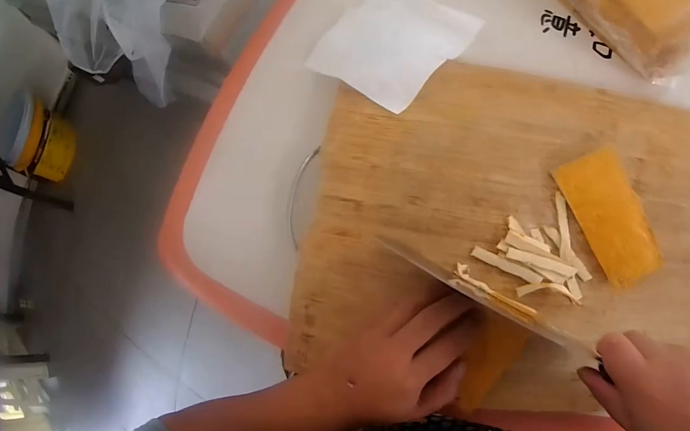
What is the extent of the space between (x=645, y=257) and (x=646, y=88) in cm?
20.2

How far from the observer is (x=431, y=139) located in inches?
13.82

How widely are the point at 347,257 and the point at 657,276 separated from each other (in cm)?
29.8

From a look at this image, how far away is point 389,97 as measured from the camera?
364 millimetres

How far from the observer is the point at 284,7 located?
458mm

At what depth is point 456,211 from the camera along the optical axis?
0.336m

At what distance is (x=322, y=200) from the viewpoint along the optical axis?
0.363 metres

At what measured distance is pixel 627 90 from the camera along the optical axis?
0.315 m

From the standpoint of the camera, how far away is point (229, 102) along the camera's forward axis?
0.445m

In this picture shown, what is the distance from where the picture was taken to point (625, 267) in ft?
0.909

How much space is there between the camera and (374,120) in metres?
0.368

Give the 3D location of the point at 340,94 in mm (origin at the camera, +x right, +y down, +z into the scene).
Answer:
(-8, -120, 379)

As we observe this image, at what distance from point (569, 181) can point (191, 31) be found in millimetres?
460

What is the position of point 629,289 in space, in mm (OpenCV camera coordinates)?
(253, 79, 279)

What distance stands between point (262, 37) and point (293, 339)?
359 millimetres

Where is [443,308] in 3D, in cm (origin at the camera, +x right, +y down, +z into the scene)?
(7.3, 7.3, 28.5)
